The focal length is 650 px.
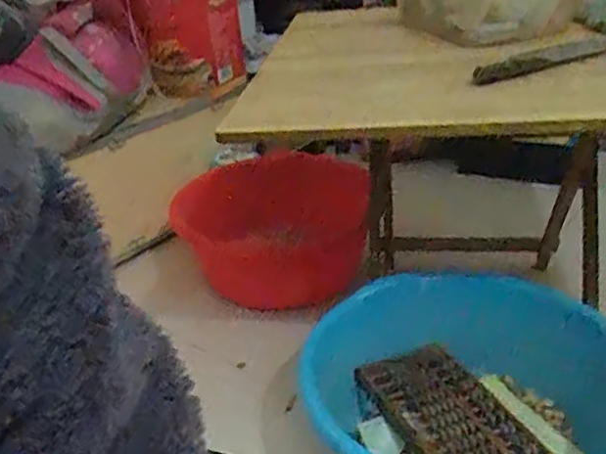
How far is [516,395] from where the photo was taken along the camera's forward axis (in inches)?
42.15

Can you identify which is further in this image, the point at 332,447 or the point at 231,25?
the point at 231,25

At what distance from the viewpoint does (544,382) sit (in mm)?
1122

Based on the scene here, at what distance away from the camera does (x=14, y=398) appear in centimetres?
23.4

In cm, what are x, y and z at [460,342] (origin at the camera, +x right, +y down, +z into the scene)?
(28.3, 20.8, 118.7)

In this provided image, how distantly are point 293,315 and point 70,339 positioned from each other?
42.80 inches

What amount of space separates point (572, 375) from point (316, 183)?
0.609 m

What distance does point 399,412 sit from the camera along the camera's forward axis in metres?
1.011

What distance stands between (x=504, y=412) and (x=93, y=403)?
0.889m

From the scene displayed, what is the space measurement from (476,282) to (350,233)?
32.0 centimetres

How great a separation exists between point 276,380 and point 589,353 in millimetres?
508

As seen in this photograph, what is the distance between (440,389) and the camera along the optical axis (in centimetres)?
104.5

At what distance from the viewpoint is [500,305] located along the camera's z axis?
1092mm

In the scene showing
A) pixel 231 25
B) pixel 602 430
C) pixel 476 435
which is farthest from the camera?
pixel 231 25

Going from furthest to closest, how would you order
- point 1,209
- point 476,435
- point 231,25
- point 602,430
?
1. point 231,25
2. point 602,430
3. point 476,435
4. point 1,209

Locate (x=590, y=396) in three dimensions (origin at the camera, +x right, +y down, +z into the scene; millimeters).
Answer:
(467, 276, 1083)

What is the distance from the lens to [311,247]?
1.436m

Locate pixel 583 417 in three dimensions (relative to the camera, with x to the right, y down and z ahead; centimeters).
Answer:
(46.6, 31.6, 110.6)

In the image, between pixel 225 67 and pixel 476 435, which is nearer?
pixel 476 435

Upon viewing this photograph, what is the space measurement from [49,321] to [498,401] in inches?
35.85

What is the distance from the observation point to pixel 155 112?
1.679 m

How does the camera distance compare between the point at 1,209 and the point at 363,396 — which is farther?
the point at 363,396

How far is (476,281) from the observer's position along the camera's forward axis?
110.8 cm
